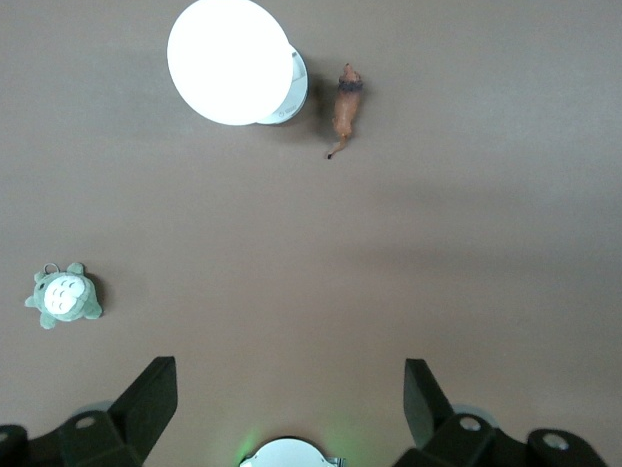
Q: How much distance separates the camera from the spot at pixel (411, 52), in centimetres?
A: 56.3
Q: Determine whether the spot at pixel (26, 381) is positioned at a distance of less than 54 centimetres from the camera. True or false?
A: false
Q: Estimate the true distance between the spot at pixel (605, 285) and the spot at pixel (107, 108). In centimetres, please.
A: 85.5
